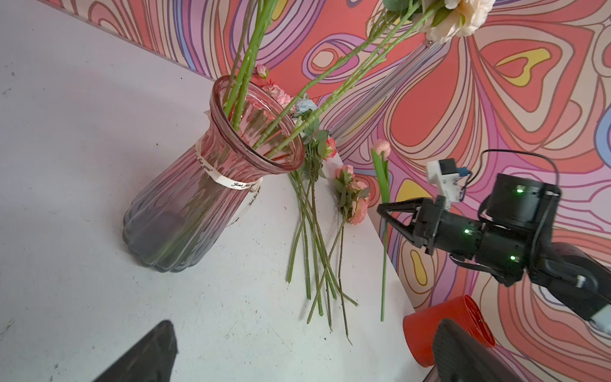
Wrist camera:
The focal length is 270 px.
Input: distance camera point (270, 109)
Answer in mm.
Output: Approximately 274 millimeters
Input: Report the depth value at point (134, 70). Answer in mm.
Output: Approximately 459 millimeters
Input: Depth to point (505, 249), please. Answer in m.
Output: Approximately 0.361 meters
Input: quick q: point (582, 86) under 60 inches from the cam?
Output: Yes
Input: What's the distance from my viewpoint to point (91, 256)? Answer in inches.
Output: Approximately 11.1 inches
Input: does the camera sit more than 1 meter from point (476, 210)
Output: No
